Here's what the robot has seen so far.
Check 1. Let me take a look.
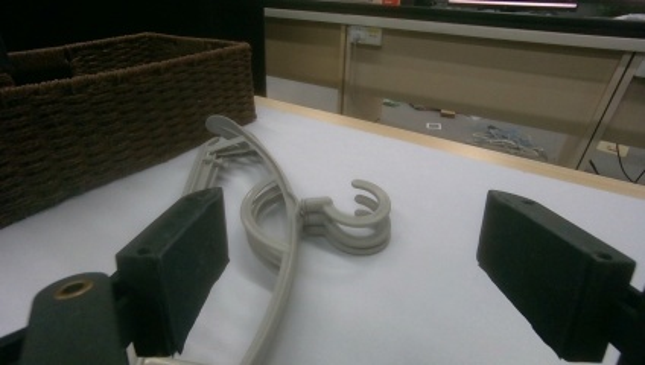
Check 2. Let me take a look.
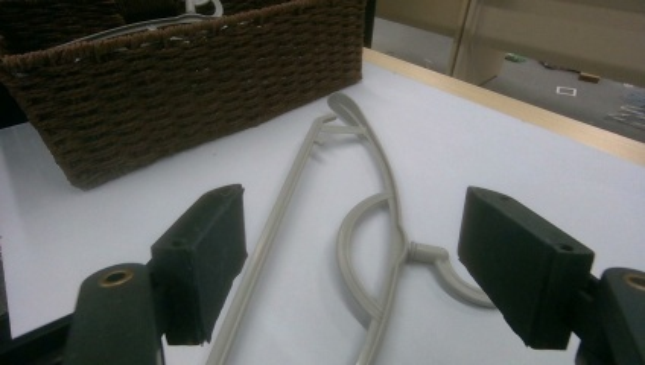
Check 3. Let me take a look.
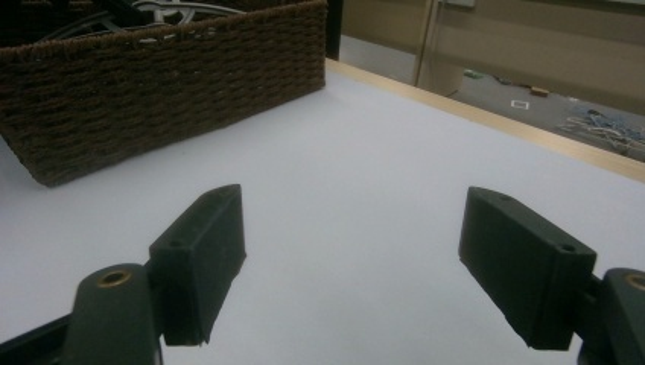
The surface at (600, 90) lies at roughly 130cm from the camera.
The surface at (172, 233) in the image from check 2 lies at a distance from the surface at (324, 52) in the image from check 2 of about 38cm.
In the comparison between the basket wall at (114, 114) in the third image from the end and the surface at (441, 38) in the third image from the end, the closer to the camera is the basket wall at (114, 114) in the third image from the end.
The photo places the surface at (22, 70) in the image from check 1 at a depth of 49cm.
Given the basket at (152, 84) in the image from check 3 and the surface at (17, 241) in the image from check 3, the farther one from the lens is the basket at (152, 84) in the image from check 3.
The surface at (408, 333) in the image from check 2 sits 20cm from the camera.
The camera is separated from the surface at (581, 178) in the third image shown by 34cm.
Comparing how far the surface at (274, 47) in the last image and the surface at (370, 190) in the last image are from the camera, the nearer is the surface at (370, 190) in the last image.
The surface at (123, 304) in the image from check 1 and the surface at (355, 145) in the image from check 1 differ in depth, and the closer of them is the surface at (123, 304) in the image from check 1.
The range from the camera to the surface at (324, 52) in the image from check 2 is 41cm.
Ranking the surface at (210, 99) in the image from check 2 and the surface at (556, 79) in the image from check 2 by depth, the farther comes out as the surface at (556, 79) in the image from check 2.
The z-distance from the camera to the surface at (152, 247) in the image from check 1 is 7cm.
